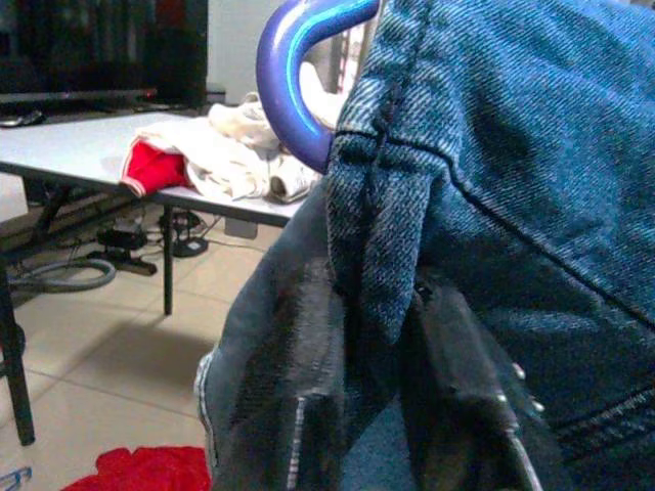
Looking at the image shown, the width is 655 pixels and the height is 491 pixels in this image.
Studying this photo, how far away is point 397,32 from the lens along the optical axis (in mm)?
78

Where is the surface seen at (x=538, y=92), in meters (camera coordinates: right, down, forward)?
(0.042, -0.032, 0.083)

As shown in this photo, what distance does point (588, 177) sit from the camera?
91 millimetres

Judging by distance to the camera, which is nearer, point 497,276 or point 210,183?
point 497,276

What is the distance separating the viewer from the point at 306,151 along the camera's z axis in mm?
87

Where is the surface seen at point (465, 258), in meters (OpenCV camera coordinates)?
(0.028, 0.002, 0.086)

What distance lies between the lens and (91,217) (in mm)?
911

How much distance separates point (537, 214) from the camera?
8.6 cm

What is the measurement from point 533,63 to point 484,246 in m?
0.039

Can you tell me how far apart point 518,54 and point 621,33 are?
0.114ft

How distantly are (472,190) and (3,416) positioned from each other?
49.07 inches

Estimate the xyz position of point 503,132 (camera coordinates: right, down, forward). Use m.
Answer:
(0.035, -0.023, 0.084)

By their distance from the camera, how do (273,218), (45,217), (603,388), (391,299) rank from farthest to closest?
(45,217) → (273,218) → (603,388) → (391,299)

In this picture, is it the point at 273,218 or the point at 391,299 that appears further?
the point at 273,218

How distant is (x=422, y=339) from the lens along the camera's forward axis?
67 mm

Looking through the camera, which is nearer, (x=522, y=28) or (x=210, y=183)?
(x=522, y=28)

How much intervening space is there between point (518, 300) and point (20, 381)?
1.084 metres

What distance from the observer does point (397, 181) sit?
7.2 centimetres

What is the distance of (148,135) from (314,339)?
59.6 cm

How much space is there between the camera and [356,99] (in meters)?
0.077

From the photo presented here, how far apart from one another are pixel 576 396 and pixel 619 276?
0.029 m

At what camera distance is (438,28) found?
0.257 ft

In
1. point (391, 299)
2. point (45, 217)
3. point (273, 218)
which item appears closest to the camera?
point (391, 299)
